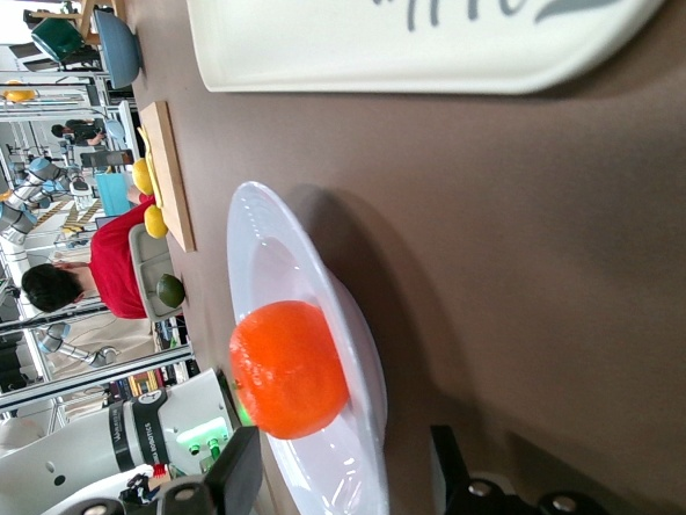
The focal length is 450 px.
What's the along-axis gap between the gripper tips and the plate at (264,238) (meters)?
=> 0.099 meters
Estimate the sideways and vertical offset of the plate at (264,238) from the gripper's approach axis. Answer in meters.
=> 0.050 meters left, 0.072 meters up
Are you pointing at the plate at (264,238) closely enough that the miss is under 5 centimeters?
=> nope
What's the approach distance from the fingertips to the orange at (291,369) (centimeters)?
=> 5.1 centimeters
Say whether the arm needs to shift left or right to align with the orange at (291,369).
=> left
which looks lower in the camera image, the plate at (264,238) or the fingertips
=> the fingertips
